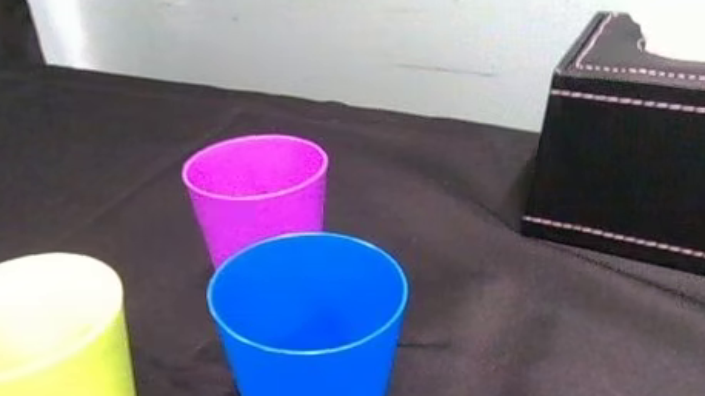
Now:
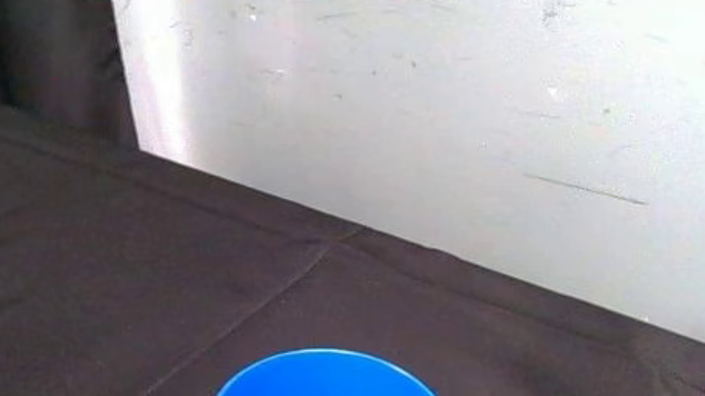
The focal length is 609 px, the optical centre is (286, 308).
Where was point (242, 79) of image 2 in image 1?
[144, 15]
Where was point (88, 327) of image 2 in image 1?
[51, 174]
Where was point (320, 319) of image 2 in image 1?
hidden
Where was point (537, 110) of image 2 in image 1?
[403, 6]
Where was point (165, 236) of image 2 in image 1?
[102, 116]
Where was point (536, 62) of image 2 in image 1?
out of view
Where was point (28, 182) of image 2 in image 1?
out of view
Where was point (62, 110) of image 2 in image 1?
out of view
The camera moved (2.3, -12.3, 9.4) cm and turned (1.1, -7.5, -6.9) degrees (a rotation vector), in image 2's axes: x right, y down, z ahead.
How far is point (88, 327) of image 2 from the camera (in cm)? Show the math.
Same point in image 1: (51, 174)
Lens distortion: small
Corrected for the turn = (51, 174) rotated by (-1.1, 7.5, 6.9) degrees = (155, 170)
Shift in y = 170 - 327 = -157 px
Pixels from centre = 170 - 308 = -138 px
Depth = (focal length * move down - pixels from centre * move ahead) / shift = (609 * (-12.3) - (-138) * 9.4) / (-157) = (-7490.7 - (-1297.2)) / (-157) = -6193.5 / (-157) = 39.4 cm
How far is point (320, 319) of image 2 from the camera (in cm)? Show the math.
Same point in image 1: hidden, so can't triangulate
Estimated depth: about 38.2 cm
